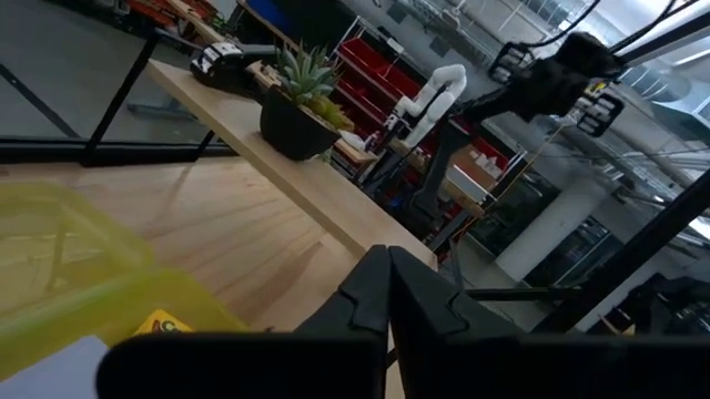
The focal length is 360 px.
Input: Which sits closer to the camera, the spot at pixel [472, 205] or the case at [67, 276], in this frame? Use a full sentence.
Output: From the camera's viewpoint, the closer of the spot at pixel [472, 205] and the case at [67, 276] is the case at [67, 276].
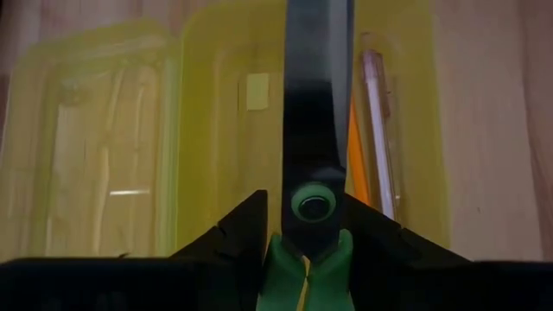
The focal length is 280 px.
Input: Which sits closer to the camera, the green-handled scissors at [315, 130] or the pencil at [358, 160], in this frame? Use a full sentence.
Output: From the camera's viewpoint, the closer of the green-handled scissors at [315, 130] and the pencil at [358, 160] is the green-handled scissors.
